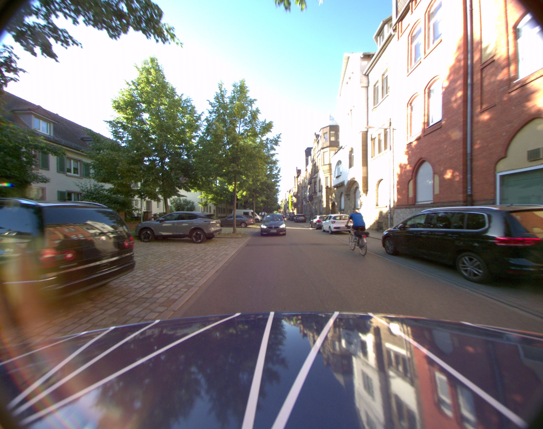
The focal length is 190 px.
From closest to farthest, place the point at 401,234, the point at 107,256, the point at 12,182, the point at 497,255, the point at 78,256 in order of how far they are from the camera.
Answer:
the point at 78,256
the point at 107,256
the point at 497,255
the point at 401,234
the point at 12,182

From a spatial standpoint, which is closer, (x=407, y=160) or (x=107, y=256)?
(x=107, y=256)

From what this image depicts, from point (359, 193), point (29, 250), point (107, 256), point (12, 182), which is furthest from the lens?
point (359, 193)

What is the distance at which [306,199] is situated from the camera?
45.9 m

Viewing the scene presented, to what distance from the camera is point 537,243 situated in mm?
3538

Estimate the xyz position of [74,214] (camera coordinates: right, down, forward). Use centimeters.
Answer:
(-325, -3, 312)

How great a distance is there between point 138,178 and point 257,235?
8.84m

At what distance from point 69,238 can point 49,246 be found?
1.03ft

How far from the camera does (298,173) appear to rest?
2514 inches

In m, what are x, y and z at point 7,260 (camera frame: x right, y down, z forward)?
(-3.22, 0.53, 2.31)

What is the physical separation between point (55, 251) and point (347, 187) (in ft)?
66.4

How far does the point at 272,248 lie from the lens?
9.15m

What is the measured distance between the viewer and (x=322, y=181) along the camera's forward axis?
3155 centimetres

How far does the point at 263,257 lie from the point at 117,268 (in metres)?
4.70

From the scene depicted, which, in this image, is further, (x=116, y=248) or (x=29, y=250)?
(x=116, y=248)

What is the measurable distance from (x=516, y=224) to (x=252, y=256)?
22.3ft

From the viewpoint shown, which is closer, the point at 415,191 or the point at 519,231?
the point at 519,231

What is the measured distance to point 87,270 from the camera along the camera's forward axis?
117 inches

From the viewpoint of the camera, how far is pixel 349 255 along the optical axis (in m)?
7.60

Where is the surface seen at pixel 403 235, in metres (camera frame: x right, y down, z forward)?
(4.17, 0.60, 6.08)

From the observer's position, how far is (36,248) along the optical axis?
246 cm

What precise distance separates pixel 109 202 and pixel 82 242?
1640 centimetres

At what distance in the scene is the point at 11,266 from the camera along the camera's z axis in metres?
2.28
